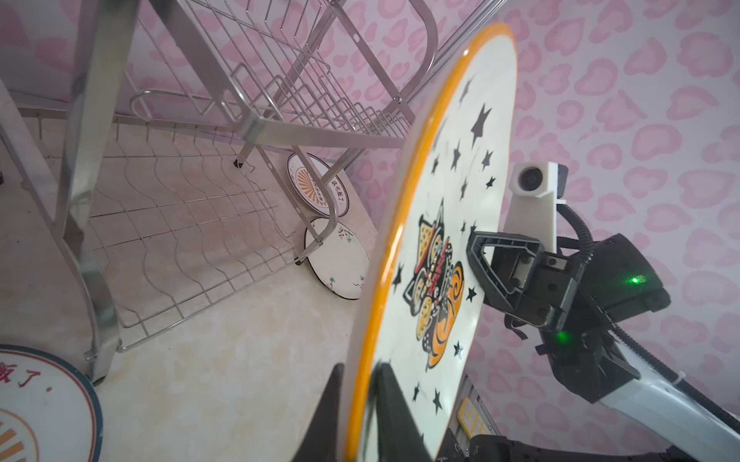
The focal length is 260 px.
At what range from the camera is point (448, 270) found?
15.2 cm

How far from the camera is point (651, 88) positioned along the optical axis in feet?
1.71

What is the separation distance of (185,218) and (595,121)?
83.7 centimetres

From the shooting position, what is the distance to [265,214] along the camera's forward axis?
522mm

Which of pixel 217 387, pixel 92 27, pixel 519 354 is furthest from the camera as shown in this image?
pixel 519 354

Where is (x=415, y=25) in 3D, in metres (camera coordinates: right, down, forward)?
(0.128, -0.446, 0.599)

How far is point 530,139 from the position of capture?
63.9cm

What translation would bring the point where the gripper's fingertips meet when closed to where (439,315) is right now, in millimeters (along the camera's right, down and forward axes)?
(47, -4, 57)

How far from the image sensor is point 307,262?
21.19 inches

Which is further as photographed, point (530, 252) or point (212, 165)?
point (212, 165)

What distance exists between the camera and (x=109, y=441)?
242mm

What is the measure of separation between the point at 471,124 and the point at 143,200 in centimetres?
44.1

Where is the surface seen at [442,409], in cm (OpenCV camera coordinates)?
(5.5, 11.3, 17.4)

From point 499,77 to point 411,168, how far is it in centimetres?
9.7

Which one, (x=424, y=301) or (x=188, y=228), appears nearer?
(x=424, y=301)

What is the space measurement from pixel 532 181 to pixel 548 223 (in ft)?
0.13

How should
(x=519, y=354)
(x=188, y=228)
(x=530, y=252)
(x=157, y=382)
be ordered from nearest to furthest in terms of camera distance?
1. (x=530, y=252)
2. (x=157, y=382)
3. (x=188, y=228)
4. (x=519, y=354)

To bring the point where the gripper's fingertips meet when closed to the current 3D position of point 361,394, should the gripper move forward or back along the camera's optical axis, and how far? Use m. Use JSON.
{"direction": "back", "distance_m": 0.025}

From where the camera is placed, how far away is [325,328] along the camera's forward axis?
48.4cm

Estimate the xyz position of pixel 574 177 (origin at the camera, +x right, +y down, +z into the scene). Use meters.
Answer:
(0.500, -0.117, 0.601)

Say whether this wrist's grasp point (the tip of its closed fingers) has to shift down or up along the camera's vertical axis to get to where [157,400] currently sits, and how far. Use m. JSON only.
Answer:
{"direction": "down", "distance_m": 0.121}

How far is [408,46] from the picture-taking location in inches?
25.22

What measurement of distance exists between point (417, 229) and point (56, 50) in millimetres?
526

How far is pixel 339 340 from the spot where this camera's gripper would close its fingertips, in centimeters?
42.6

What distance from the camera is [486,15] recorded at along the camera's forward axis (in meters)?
0.64

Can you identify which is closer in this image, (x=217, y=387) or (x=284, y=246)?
(x=217, y=387)

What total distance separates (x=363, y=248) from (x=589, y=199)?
1.779 feet
